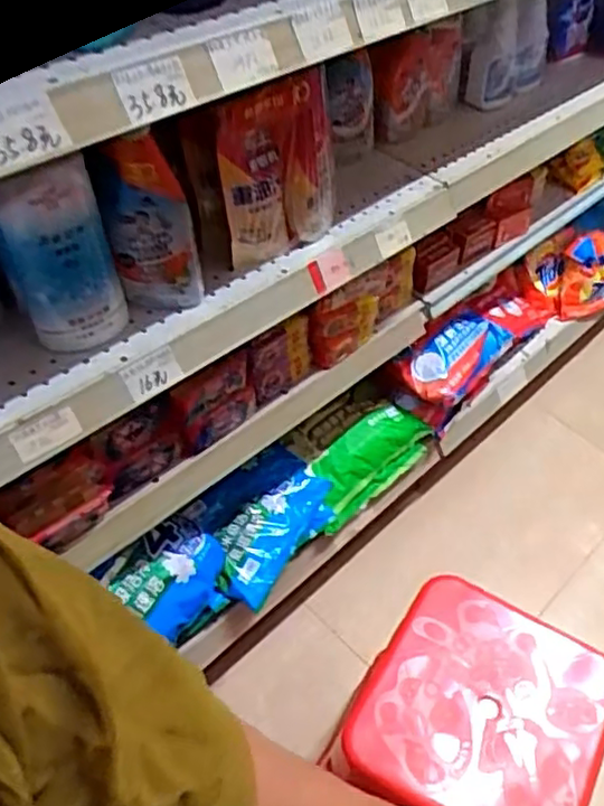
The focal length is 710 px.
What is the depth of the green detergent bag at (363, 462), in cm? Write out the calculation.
Edges: (321, 531), (431, 436)
True size ≈ 28.0 cm
Size in the image = √((431 − 321)² + (531 − 436)²) = 145 px
Distance from the camera = focal length × true size / size in the image = 710 × 28.0 / 145 = 137.1 cm
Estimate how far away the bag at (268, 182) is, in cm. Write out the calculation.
Edges: (264, 85), (283, 252)
True size ≈ 20.3 cm
Size in the image = √((283 − 264)² + (252 − 85)²) = 168 px
Distance from the camera = focal length × true size / size in the image = 710 × 20.3 / 168 = 85.8 cm
